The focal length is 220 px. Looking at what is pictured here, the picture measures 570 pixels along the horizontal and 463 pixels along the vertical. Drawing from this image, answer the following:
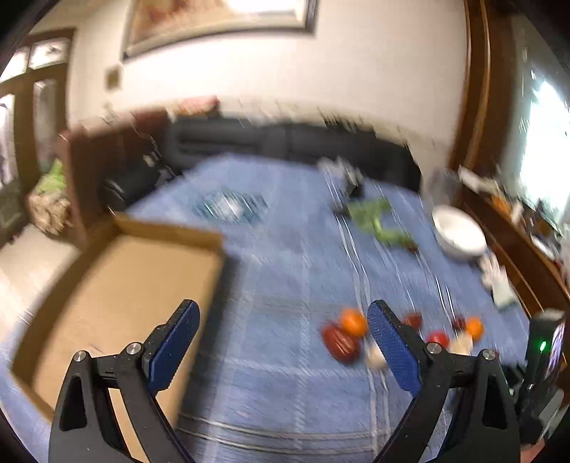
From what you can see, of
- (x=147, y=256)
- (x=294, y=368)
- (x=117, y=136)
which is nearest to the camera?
(x=294, y=368)

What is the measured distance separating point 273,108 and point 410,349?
64.71 inches

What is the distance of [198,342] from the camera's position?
19.2 cm

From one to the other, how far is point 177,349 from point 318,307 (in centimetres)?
19.9

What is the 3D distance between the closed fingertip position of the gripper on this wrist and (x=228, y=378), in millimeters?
111

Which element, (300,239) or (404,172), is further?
(404,172)

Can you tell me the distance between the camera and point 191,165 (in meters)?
1.321

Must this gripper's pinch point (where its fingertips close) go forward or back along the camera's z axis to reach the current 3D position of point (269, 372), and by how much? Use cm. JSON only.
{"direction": "forward", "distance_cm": 4.8}

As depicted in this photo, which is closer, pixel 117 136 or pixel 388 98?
pixel 117 136

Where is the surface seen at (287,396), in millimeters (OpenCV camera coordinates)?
(3, 140, 160)

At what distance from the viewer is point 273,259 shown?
1.026 ft

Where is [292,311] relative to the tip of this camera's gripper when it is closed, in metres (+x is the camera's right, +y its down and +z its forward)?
(0.010, 0.048, 0.113)

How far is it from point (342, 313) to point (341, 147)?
1201 mm

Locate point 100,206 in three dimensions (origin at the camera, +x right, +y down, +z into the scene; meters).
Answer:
(-1.258, -0.226, 1.098)

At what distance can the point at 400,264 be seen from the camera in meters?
0.333

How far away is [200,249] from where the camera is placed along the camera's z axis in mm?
302

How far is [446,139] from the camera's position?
1.192m

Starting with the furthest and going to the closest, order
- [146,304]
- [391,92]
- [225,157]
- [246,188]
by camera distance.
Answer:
[391,92] > [225,157] > [246,188] > [146,304]

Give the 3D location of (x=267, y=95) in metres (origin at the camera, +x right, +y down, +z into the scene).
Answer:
(-0.122, -1.036, 1.330)

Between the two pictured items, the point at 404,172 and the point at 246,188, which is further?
the point at 404,172

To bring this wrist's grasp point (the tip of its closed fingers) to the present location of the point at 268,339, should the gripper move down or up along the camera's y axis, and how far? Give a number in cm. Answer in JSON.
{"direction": "down", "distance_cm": 6.9}

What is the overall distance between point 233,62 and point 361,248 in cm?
167.2

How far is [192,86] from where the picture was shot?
134.4 centimetres

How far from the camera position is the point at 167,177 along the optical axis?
1.248 m

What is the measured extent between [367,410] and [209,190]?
492 millimetres

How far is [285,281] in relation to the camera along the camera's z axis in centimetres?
28.2

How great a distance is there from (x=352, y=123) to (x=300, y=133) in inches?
15.75
